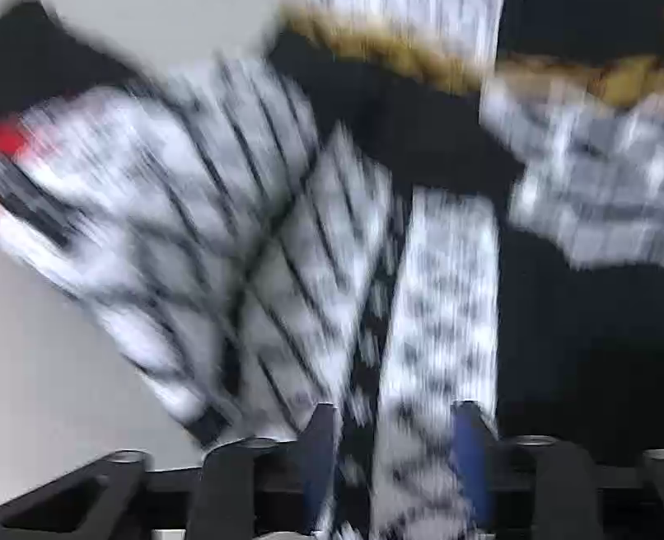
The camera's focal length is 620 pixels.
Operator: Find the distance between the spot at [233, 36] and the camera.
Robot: 40.0 centimeters
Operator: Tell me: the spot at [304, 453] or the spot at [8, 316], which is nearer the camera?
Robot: the spot at [304, 453]
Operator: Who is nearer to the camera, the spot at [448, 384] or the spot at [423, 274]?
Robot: the spot at [448, 384]
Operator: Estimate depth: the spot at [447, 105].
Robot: 35.9 centimeters
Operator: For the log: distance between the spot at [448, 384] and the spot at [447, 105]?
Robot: 19.8 centimeters
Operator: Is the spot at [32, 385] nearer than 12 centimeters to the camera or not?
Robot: no
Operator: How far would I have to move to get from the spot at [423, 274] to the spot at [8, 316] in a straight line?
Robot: 18.5 centimeters
